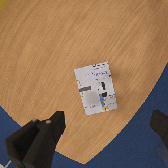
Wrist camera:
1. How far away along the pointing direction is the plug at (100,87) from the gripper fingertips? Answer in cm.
23.4 centimetres
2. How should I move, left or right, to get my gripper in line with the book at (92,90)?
Left
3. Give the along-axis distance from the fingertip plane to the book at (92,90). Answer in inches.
9.7 inches
